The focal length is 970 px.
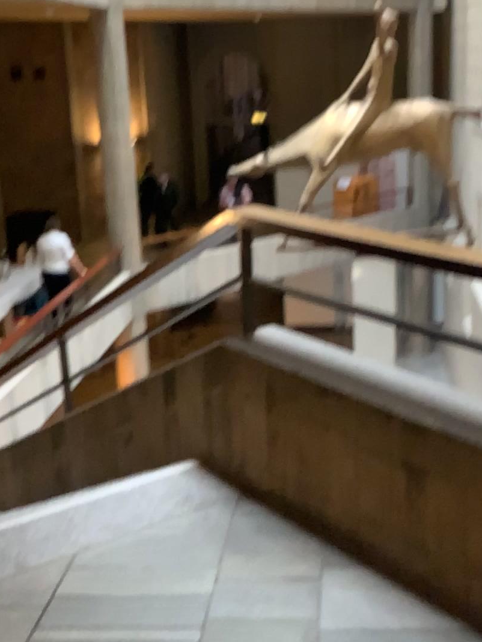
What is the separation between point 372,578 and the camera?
8.78 ft

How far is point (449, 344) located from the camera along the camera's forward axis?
264 centimetres

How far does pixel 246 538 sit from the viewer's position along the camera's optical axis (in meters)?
2.94

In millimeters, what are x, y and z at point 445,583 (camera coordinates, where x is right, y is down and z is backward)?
(545, 701, -2605)

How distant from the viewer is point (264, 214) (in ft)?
10.7

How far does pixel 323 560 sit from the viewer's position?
2794 mm

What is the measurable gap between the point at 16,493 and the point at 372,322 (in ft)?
4.35

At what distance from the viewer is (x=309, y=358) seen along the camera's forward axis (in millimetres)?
3034

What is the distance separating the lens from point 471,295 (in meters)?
2.51

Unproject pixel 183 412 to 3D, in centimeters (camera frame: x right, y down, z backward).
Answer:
(-22, 35, -382)

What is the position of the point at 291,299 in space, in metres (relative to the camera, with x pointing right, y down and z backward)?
(0.17, -0.07, -3.24)

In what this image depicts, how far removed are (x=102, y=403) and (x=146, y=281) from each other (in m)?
0.75

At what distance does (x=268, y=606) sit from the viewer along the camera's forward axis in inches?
101

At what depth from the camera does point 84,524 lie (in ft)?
10.0
